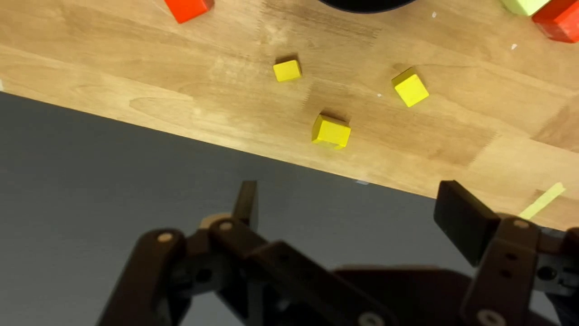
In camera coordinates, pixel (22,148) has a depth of 51.2 cm.
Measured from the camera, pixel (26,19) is 37.6 cm away.
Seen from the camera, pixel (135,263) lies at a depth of 9.3 cm.
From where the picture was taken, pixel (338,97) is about 43.0 cm away.
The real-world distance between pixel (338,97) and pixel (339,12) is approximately 10.5 cm.
